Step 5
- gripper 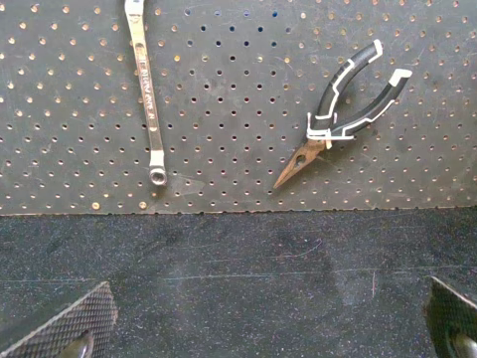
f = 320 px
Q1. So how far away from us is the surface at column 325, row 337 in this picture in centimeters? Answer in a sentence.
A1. Its depth is about 24.0 centimeters.

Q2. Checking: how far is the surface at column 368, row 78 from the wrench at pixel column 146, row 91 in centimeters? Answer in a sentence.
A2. It comes to 21.5 centimeters.

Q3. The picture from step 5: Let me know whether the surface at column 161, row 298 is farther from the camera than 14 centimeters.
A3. Yes

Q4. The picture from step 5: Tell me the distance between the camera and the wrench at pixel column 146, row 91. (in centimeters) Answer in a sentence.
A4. It's about 30.3 centimeters away.

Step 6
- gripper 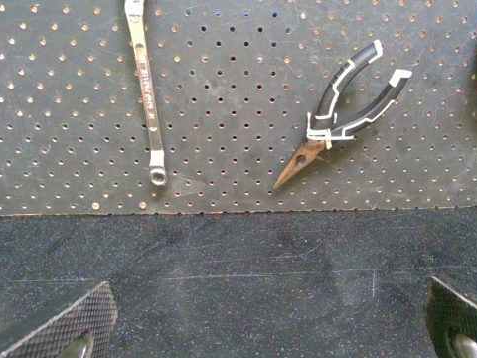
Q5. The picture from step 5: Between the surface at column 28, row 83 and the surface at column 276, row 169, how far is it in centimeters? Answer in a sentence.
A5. I'd say 25.4 centimeters.

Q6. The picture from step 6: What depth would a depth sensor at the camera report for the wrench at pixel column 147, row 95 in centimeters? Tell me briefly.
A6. Looks like 30.5 centimeters.

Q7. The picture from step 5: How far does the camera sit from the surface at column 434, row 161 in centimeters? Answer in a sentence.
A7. The surface at column 434, row 161 sits about 35.2 centimeters away.

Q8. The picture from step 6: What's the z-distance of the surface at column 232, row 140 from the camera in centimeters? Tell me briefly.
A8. 34.0 centimeters.

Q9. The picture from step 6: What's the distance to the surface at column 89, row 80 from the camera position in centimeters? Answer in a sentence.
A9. It's roughly 31.4 centimeters from the lens.

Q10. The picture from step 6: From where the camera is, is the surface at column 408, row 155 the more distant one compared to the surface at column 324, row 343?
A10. Yes

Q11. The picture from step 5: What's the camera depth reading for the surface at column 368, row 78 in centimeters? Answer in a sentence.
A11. Its depth is about 31.2 centimeters.

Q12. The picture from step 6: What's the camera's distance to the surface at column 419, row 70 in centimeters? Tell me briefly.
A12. Roughly 30.9 centimeters.

